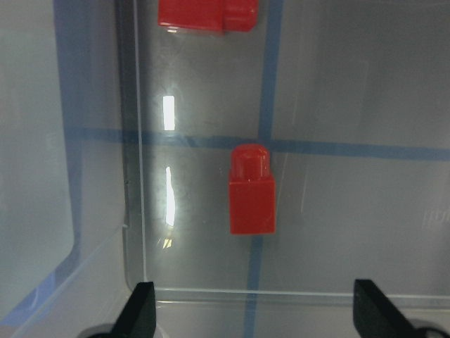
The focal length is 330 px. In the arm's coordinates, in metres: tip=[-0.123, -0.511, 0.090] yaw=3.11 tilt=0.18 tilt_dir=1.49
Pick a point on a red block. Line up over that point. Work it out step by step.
Red block: at (252, 190)
Going straight down, the gripper lands at: (245, 224)
Offset right in the picture: about 0.004 m
Offset up in the picture: about 0.025 m
Picture right, in the arm's axes = (cos(yaw), sin(yaw)) = (cos(3.11), sin(3.11)) = (-1.000, 0.032)
Picture up, in the arm's axes = (-sin(yaw), cos(yaw)) = (-0.032, -1.000)
Move = offset right * picture right + offset up * picture up = 0.004 * (-1.000, 0.032) + 0.025 * (-0.032, -1.000) = (-0.005, -0.025) m
Target = tip + move = (-0.123, -0.511) + (-0.005, -0.025) = (-0.128, -0.536) m
Distance to move = sqrt((-0.005)^2 + (-0.025)^2) = 0.025 m
Lined up before the move (within 0.02 m)? 0.025 >= 0.02, so no
